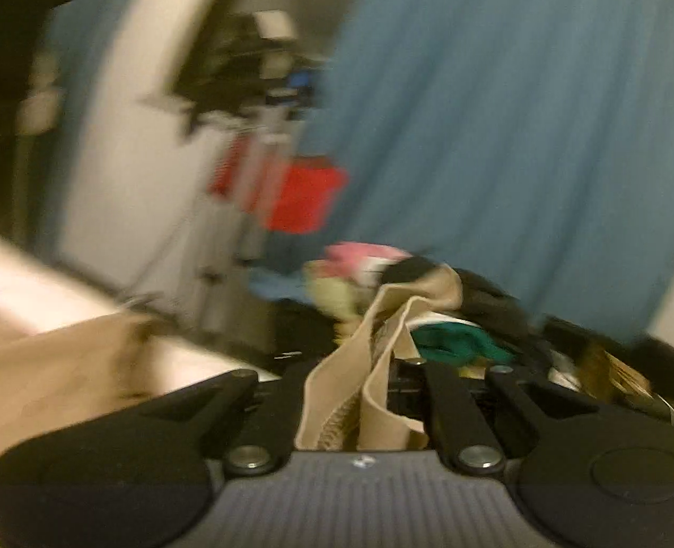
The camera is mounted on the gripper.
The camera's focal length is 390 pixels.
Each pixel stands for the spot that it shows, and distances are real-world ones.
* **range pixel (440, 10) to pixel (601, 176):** 0.93 metres
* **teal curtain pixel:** (518, 133)
